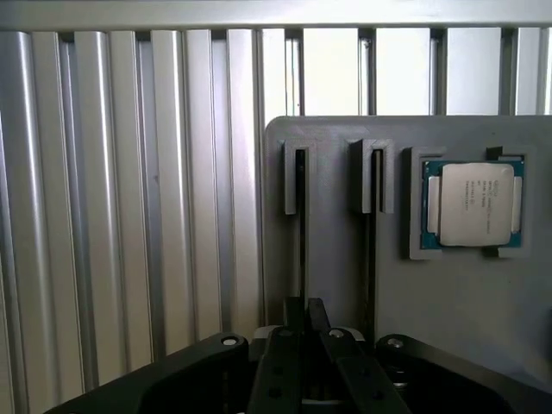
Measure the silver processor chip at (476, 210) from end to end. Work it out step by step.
Physical size ≈ 4.2 cm
Edges: (476, 163), (476, 246)
Size in the image = 246 - 163 = 83 px
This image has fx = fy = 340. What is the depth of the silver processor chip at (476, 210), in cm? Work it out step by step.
Distance = focal length × physical size / size in the image = 340 × 4.2 / 83 = 17.2 cm
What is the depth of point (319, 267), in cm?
18.3
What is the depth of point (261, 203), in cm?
18.6
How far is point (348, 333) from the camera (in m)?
0.114
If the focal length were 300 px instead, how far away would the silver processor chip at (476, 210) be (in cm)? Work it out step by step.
Distance = focal length × physical size / size in the image = 300 × 4.2 / 83 = 15.2 cm
